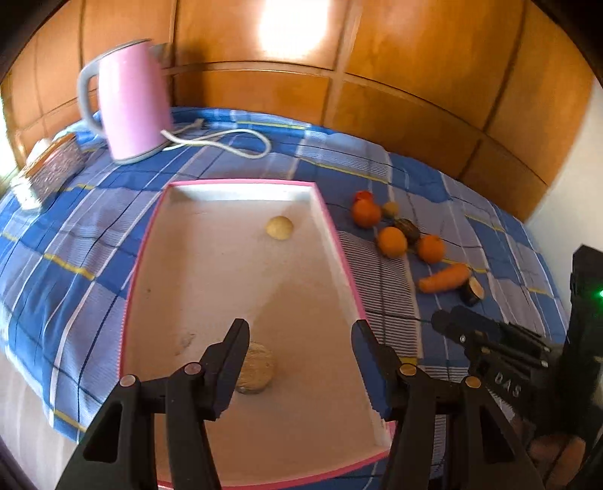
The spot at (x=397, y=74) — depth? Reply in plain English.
Around 33.1cm.
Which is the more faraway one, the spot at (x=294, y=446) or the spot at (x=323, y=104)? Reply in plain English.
The spot at (x=323, y=104), by depth.
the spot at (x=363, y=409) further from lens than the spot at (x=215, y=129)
nope
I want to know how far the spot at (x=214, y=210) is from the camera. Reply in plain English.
Estimated at 26.2cm.
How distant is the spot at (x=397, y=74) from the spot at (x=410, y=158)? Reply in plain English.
Estimated: 20.1cm.
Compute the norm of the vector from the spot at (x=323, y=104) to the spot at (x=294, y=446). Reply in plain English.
Just about 56.2cm.
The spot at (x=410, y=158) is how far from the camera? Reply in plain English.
I'd estimate 45.3cm.
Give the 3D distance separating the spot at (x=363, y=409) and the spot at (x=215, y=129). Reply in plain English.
Best guess: 55.6cm.
